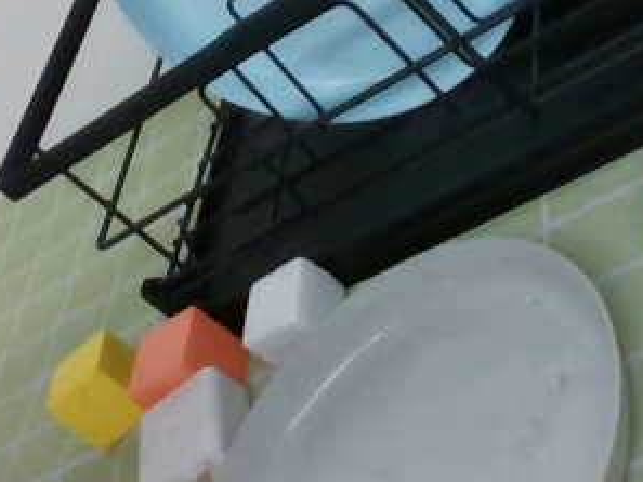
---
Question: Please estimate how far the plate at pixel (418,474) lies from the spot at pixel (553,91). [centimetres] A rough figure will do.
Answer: 15

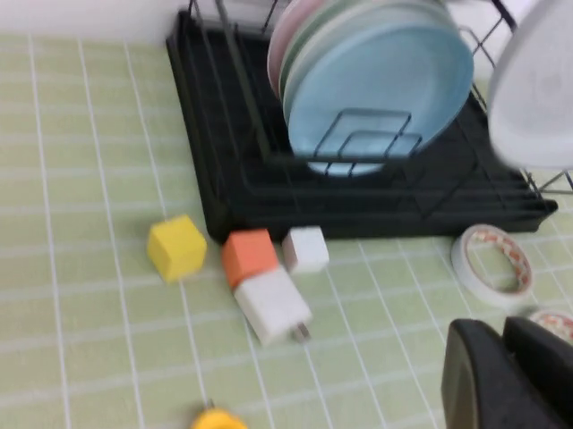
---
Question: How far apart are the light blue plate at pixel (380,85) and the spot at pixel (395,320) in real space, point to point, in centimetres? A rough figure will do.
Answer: 23

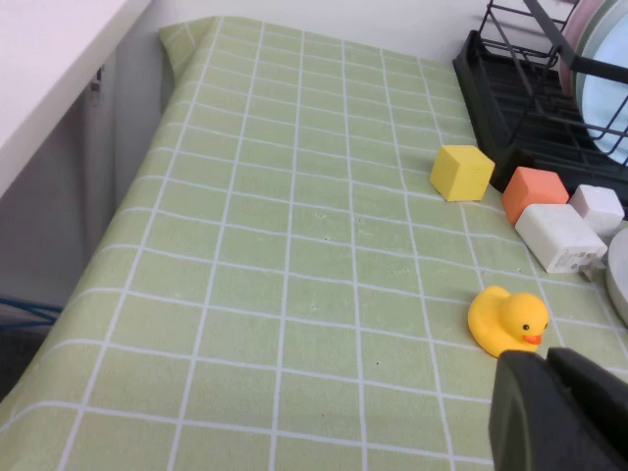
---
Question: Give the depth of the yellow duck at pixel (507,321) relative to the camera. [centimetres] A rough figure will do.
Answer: 37

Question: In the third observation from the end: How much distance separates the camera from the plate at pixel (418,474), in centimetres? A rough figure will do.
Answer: 47

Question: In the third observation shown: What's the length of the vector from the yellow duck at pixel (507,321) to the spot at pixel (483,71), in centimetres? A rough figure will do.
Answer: 39

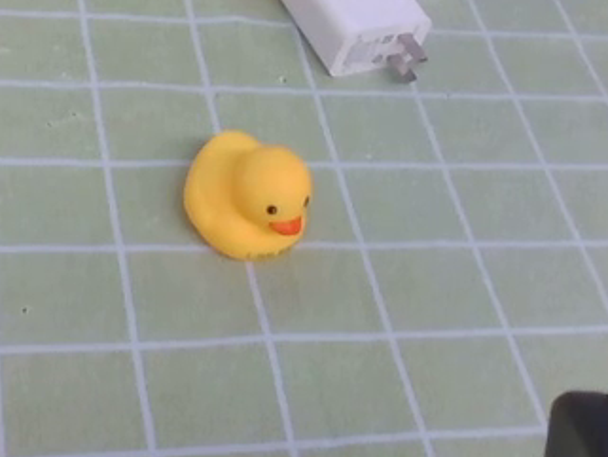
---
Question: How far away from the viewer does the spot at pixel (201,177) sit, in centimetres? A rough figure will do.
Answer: 42

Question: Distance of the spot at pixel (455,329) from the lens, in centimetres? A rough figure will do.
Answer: 44

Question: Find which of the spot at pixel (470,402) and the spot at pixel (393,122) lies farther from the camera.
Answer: spot at pixel (393,122)

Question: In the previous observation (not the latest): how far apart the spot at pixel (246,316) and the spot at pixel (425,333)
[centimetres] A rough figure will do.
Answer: 12

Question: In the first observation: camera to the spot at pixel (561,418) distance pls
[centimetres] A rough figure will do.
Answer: 44

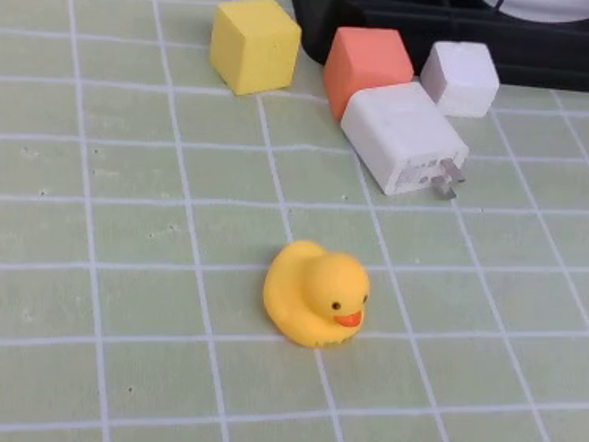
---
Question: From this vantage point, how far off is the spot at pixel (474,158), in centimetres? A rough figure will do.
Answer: 54

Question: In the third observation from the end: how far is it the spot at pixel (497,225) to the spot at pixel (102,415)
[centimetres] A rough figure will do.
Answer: 34

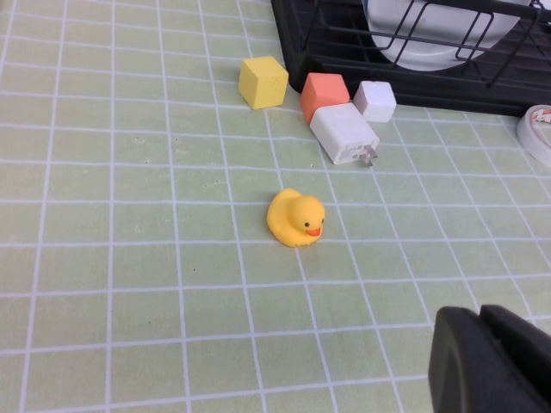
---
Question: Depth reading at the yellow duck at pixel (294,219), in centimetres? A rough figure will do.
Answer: 40

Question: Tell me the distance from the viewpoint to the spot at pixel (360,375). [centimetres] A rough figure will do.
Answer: 37

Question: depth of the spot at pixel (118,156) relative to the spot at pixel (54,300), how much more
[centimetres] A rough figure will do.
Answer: 9

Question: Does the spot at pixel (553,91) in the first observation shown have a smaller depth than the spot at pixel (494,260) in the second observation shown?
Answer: yes

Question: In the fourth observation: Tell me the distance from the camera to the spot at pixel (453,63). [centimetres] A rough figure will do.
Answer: 53

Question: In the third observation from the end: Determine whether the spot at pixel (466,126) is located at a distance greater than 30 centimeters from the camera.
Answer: yes

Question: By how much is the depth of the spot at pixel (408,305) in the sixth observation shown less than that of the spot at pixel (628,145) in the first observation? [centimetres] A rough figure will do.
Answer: 8

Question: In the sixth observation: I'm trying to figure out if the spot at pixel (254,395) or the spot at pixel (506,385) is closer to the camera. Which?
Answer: spot at pixel (506,385)

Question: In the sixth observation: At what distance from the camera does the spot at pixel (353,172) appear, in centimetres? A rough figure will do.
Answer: 50

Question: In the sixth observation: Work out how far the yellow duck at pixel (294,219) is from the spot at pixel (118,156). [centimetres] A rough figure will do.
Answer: 16

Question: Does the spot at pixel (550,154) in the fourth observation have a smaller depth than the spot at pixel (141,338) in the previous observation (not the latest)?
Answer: no

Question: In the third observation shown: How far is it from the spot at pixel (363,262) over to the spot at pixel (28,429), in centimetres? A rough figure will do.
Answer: 23

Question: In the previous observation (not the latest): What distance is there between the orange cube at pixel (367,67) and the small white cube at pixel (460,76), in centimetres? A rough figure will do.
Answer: 6

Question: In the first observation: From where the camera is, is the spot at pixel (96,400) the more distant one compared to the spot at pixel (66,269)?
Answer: no

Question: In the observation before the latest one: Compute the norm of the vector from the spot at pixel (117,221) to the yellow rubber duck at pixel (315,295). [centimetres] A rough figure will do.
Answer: 11

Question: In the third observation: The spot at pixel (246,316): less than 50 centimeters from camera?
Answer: yes

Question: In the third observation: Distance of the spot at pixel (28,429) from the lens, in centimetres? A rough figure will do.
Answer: 29

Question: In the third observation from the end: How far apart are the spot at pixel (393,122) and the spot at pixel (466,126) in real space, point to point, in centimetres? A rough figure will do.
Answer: 4

